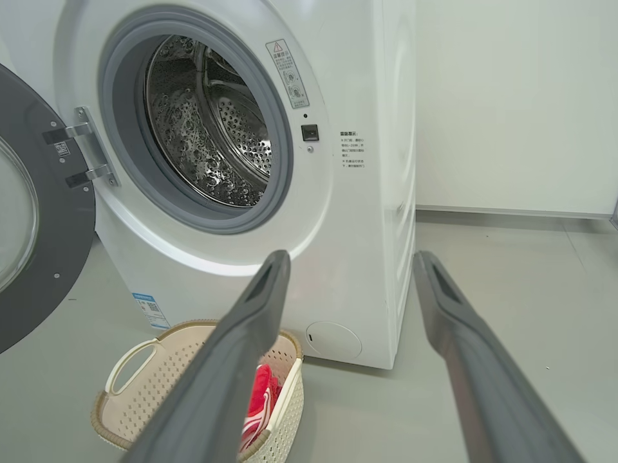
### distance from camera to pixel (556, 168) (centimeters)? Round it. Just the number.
84

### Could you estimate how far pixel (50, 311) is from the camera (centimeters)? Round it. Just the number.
53

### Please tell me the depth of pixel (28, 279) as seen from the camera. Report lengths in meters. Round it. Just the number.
0.50

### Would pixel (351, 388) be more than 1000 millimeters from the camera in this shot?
No

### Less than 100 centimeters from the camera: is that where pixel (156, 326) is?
Yes

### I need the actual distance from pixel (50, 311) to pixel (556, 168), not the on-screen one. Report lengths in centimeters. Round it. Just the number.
121

